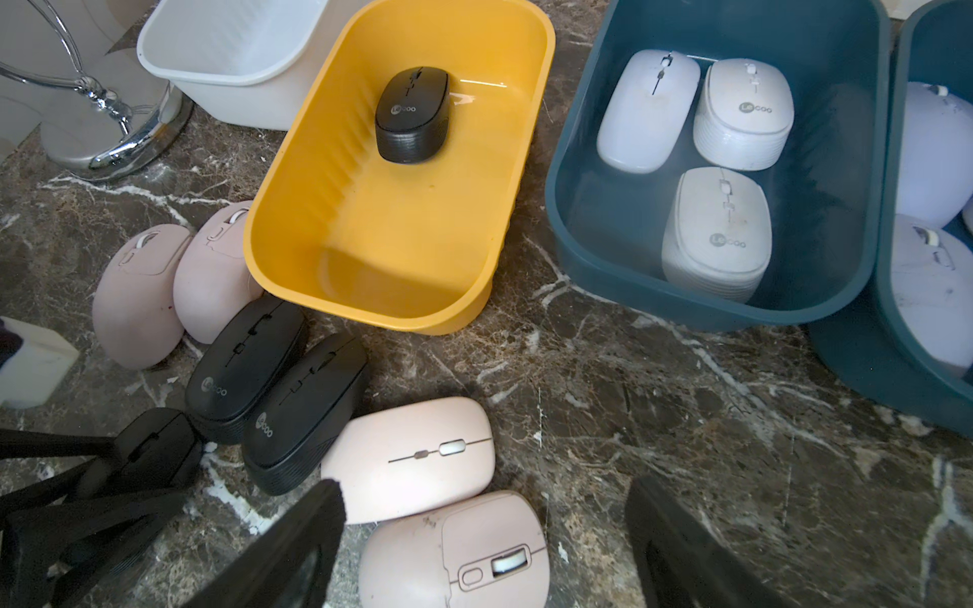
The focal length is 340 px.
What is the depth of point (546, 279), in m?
0.25
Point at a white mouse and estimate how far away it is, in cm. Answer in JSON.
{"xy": [650, 104], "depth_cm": 25.3}
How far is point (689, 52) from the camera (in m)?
0.28
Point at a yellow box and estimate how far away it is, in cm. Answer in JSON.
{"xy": [373, 239], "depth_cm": 27.5}
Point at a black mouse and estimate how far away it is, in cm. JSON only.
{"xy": [413, 104], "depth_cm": 27.2}
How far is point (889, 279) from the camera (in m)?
0.16
